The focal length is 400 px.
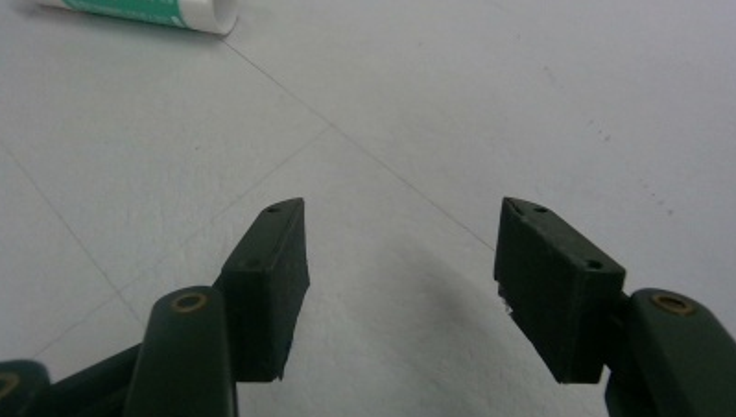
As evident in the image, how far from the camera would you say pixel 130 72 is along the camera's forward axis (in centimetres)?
16.7

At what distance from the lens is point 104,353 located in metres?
0.12

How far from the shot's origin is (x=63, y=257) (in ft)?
0.42

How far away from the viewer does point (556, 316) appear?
0.07 metres

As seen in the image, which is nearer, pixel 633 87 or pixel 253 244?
pixel 253 244

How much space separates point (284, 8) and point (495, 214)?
138 mm

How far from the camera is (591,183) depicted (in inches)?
5.84

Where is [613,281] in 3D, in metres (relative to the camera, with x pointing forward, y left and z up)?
(0.066, -0.041, -0.012)

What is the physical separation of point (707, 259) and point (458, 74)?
0.11 meters

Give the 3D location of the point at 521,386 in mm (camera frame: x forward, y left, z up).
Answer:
(115, -44, -51)

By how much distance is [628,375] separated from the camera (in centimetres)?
6.3

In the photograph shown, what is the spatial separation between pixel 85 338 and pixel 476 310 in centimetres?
11.8

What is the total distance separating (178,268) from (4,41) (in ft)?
0.47

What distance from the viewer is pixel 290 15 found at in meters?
0.19

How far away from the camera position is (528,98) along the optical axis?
0.17 meters

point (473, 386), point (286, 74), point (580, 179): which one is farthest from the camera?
point (286, 74)

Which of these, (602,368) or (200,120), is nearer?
(602,368)

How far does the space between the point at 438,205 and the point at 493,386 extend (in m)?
0.06

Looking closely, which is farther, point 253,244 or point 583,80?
point 583,80

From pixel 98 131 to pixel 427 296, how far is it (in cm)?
13.7

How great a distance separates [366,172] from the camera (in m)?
0.15

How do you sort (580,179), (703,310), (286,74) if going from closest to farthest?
(703,310) < (580,179) < (286,74)

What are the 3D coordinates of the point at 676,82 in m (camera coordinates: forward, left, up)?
(0.175, -0.135, 0.055)
